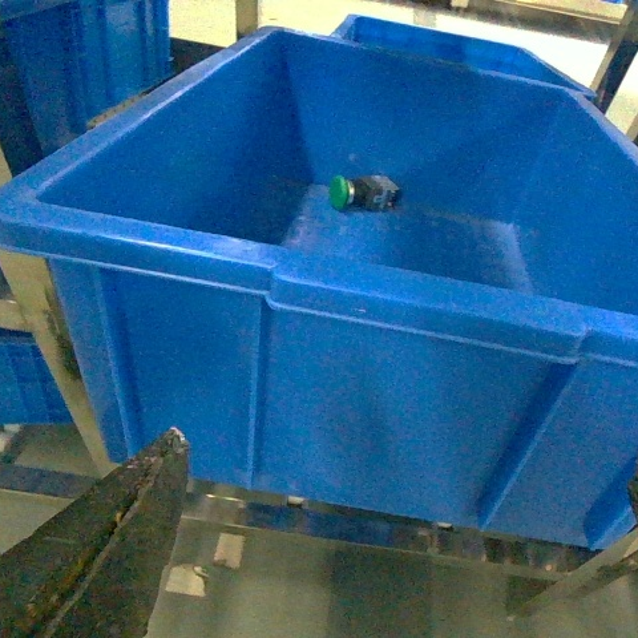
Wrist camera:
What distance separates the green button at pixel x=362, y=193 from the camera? Around 61.6 centimetres.
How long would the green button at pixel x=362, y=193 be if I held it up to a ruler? It measures roughly 8.3 centimetres.
